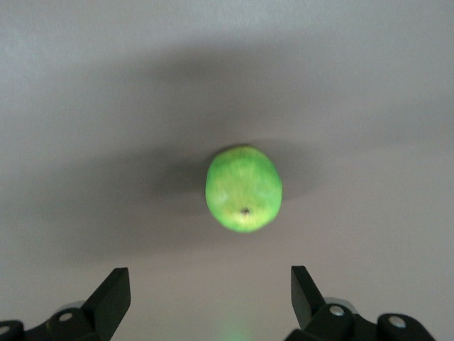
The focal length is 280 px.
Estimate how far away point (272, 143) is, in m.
0.295
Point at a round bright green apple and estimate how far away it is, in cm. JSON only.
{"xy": [243, 190], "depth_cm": 24.9}
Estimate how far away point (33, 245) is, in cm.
37.4
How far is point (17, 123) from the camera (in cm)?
29.3
